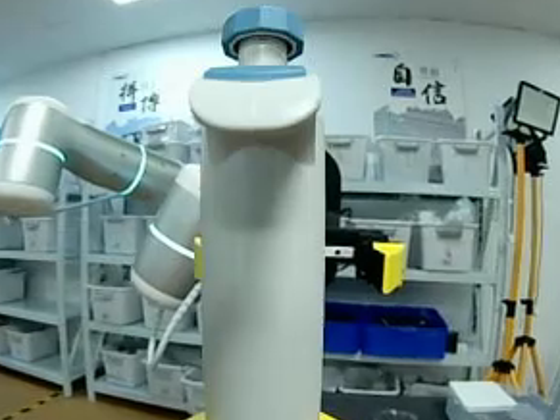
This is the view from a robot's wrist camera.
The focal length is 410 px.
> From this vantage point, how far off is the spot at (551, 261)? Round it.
about 2.2 metres
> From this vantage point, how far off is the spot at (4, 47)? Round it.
about 2.6 metres
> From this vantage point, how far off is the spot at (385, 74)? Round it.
about 2.5 metres
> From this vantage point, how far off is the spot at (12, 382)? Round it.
about 2.3 metres
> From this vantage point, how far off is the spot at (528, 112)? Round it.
about 1.6 metres
